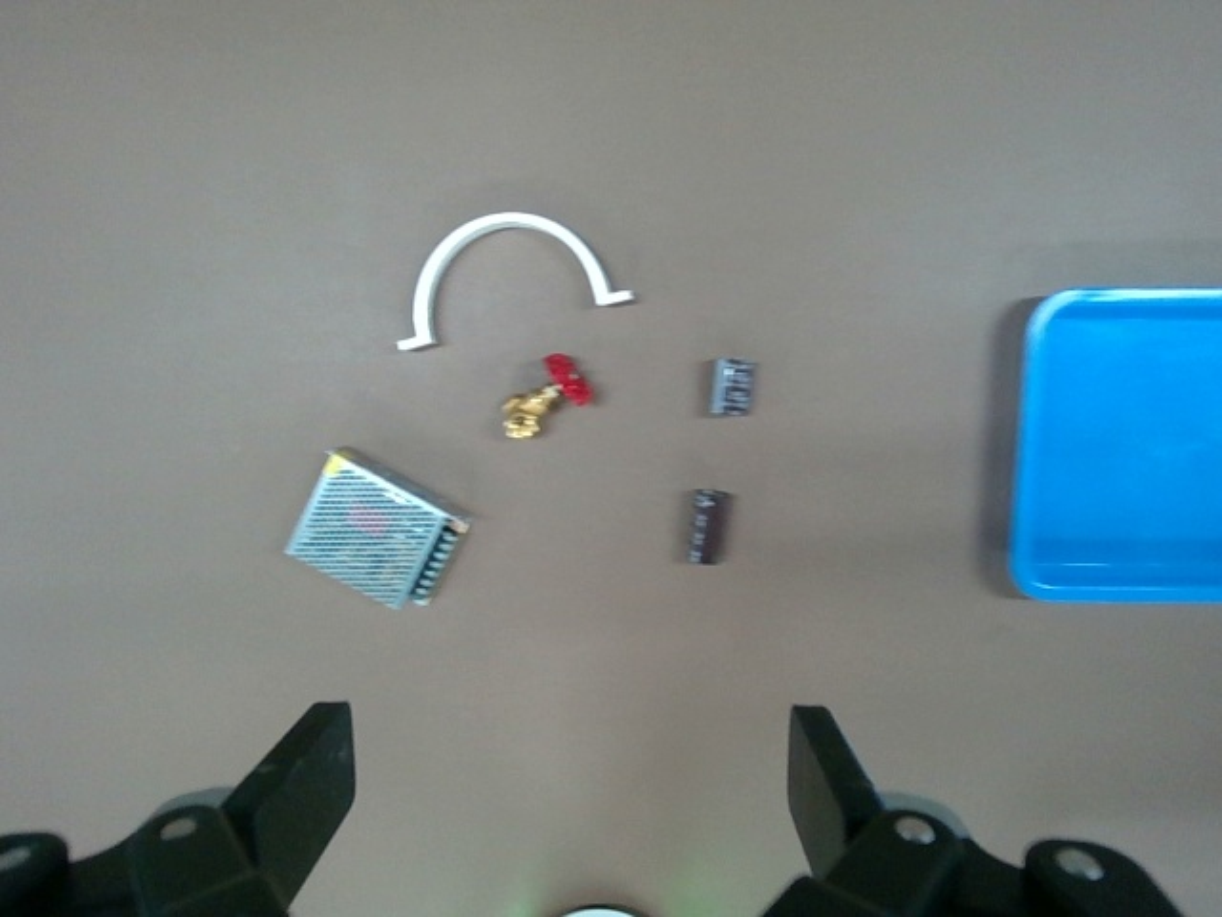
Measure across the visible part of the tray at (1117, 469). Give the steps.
Actual size ≈ 26.3 cm
Opposite edges: (1116, 289), (1116, 600)
Apparent size = 600 − 289 = 311 px
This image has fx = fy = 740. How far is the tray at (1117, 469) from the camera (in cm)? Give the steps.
Distance from the camera = focal length × actual size ÷ apparent size = 740 × 26.3 ÷ 311 = 62.6 cm
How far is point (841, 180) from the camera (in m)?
0.619
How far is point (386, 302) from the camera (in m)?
0.641
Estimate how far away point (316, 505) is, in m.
0.634
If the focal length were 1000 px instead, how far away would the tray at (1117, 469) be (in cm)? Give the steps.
Distance from the camera = focal length × actual size ÷ apparent size = 1000 × 26.3 ÷ 311 = 84.6 cm
